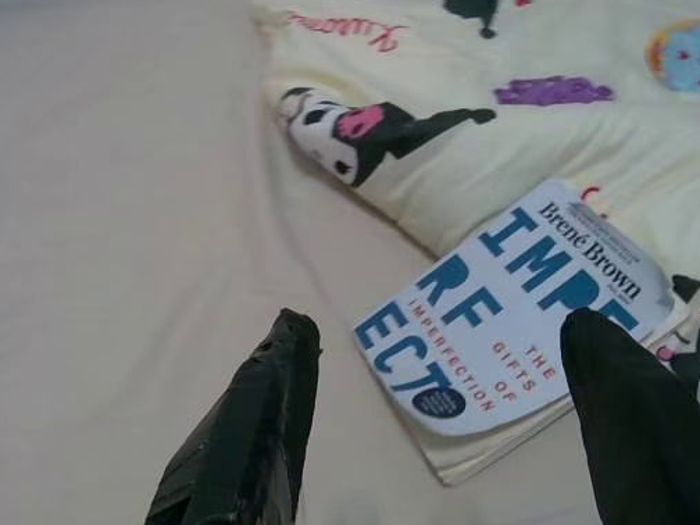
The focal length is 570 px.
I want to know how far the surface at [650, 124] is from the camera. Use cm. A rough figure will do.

43 centimeters

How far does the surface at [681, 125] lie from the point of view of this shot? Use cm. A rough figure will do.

43 centimeters

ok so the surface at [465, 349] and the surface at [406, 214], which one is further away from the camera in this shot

the surface at [406, 214]

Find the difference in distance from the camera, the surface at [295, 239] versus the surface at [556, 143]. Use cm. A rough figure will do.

9 centimeters

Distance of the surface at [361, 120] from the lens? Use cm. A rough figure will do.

48 centimeters

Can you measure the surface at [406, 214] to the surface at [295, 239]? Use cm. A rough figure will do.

11 centimeters

